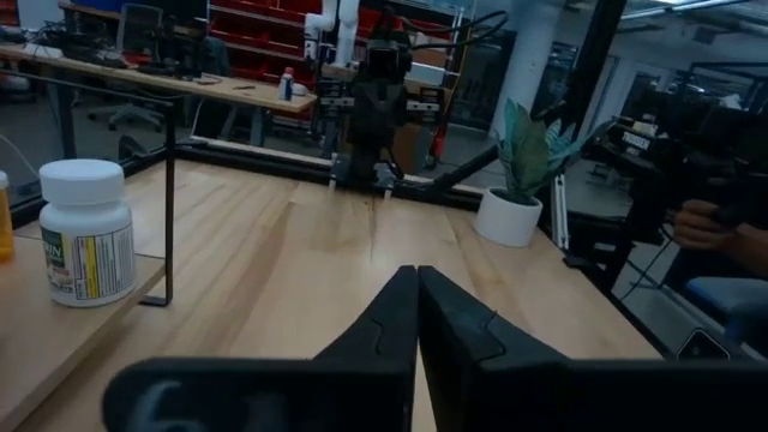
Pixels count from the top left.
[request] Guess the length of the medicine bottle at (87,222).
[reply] approx. 0.099 m
